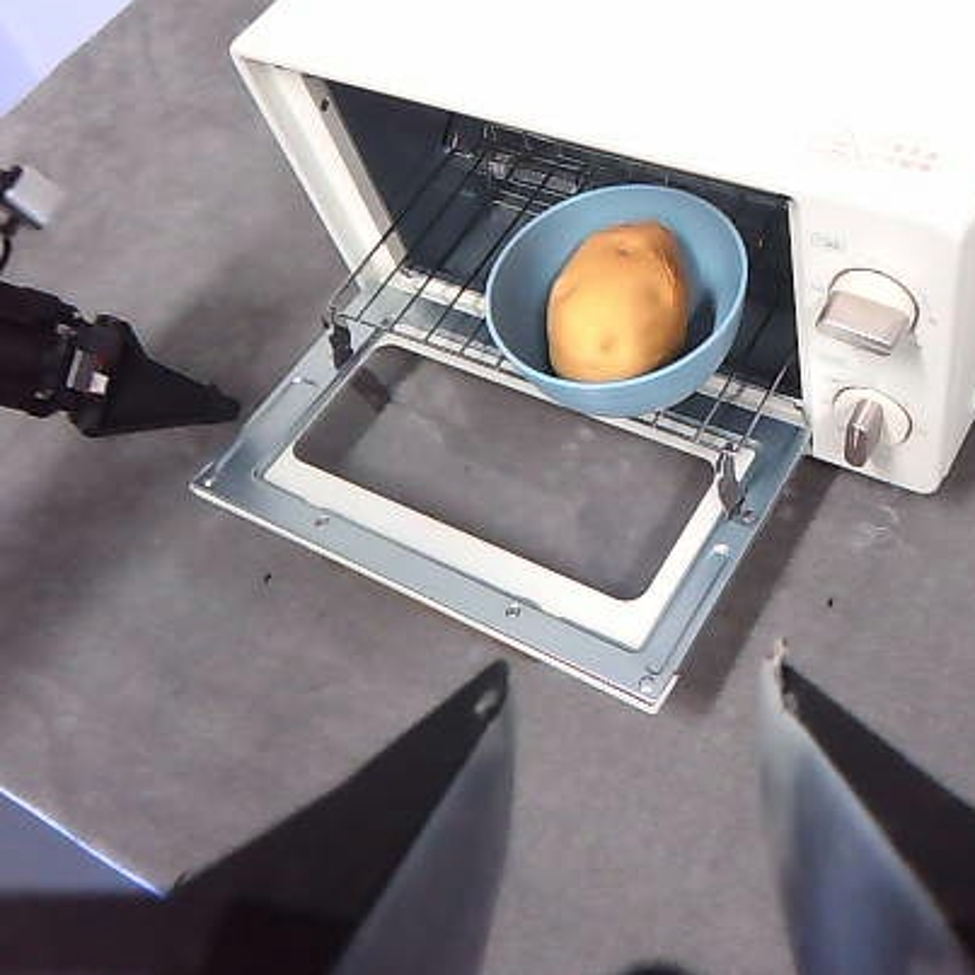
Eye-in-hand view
find the forward offset of the potato at (620, 303) from the fingertips along the gripper's axis
I need it in m. 0.353
From the wrist camera view, how far is the blue bowl at (531, 289) from the fingertips? I need it in m. 0.401
Is the gripper lined up with the potato at (620, 303) to within 0.04 m? (Y/N) Y
Should the TCP slide left or right to align with the oven at (816, 22)? right
What vertical jog, in the tool frame, puts the fingertips in line with the oven at (816, 22)? I need it in m. Positive means up. +0.084
Along the gripper's pointing direction, how far is the fingertip plane from the oven at (816, 22)? I need it in m. 0.370
